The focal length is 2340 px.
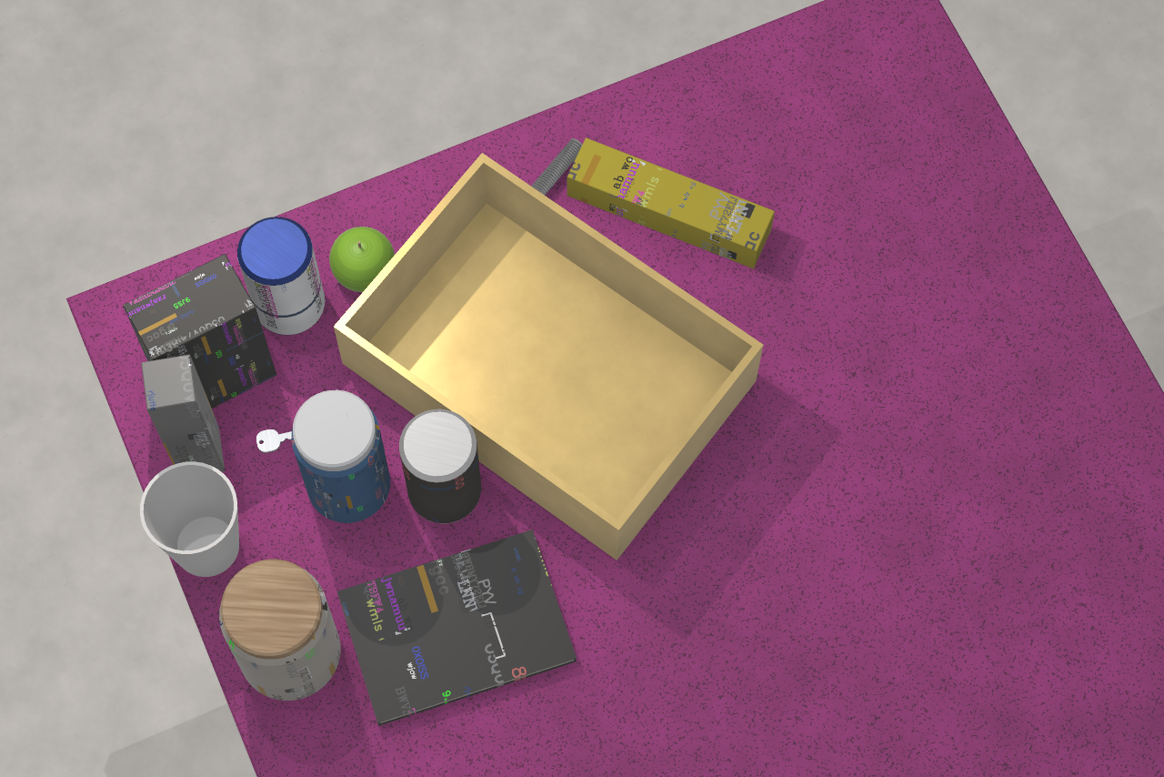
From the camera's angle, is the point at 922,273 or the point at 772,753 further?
the point at 922,273

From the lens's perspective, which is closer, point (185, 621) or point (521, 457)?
point (521, 457)

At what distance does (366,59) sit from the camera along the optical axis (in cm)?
310.4

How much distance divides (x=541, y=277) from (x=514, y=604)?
31.8 centimetres

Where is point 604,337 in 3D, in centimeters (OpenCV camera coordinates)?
(2.0, -4.7, 215.4)

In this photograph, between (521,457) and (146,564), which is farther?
(146,564)

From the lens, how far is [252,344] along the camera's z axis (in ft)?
6.744

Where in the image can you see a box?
[669, 203]

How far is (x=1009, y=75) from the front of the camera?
3101 mm

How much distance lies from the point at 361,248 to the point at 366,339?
0.084 metres

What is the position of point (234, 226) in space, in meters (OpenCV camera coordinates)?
(-0.447, -0.209, 3.015)

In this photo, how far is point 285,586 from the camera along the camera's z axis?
6.294 feet

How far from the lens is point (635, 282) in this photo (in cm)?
211.9

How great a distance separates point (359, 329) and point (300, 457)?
0.178 meters

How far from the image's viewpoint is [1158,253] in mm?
3009

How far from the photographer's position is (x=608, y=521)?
2001 millimetres

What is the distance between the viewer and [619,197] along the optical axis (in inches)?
85.23

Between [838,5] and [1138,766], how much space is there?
783 mm
